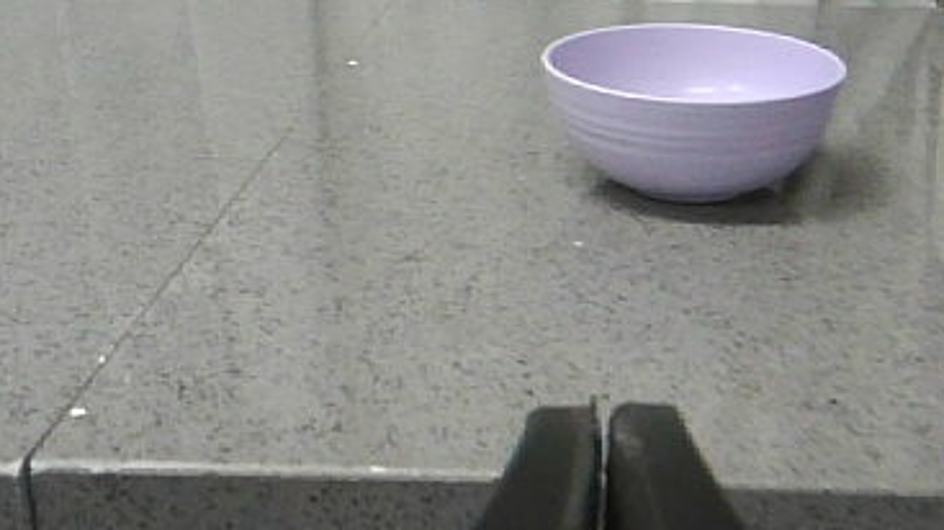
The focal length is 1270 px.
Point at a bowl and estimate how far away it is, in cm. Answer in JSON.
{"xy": [688, 111], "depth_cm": 50.7}
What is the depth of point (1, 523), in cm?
36.2
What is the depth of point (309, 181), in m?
0.578
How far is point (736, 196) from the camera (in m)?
0.571
